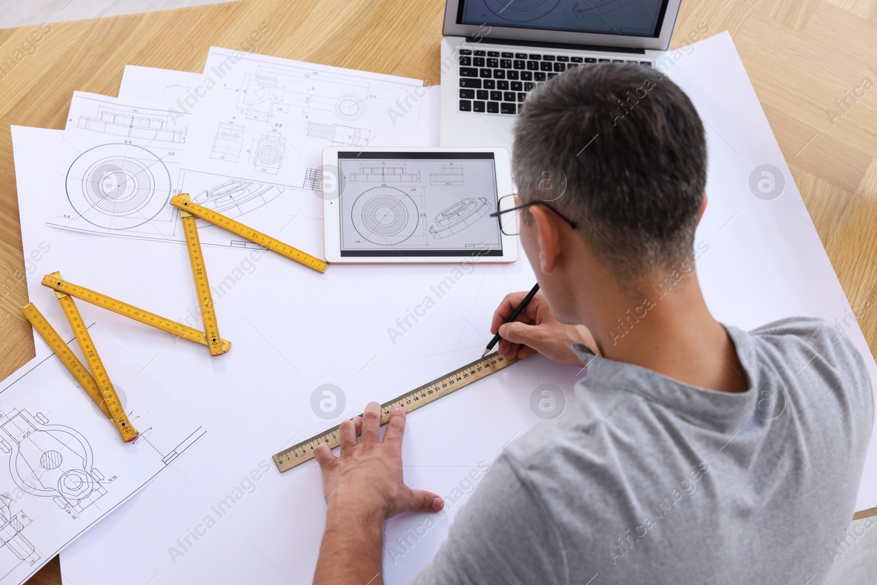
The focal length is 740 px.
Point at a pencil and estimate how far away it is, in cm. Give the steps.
Location: (514, 316)
Endpoints: (482, 356), (539, 283)
Apparent size = √((539 - 482)² + (356 - 283)²) = 93 px
Physical size ≈ 10.4 cm
Distance from the camera = focal length × physical size / apparent size = 740 × 10.4 / 93 = 82.8 cm
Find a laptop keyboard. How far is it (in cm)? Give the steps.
Location: (511, 77)
Endpoints: (460, 87), (650, 61)
Apparent size = √((650 - 460)² + (87 - 61)²) = 192 px
Physical size ≈ 24.1 cm
Distance from the camera = focal length × physical size / apparent size = 740 × 24.1 / 192 = 92.9 cm
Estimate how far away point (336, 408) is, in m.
0.816
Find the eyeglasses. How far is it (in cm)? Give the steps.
Location: (515, 213)
Endpoints: (491, 213), (577, 223)
Apparent size = √((577 - 491)² + (223 - 213)²) = 87 px
Physical size ≈ 10.5 cm
Distance from the camera = focal length × physical size / apparent size = 740 × 10.5 / 87 = 89.3 cm
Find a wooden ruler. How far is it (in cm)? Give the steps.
Location: (403, 401)
Endpoints: (275, 464), (516, 359)
Apparent size = √((516 - 275)² + (464 - 359)²) = 263 px
Physical size ≈ 29.0 cm
Distance from the camera = focal length × physical size / apparent size = 740 × 29.0 / 263 = 81.6 cm
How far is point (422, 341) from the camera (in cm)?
84.7
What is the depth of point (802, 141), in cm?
95.4
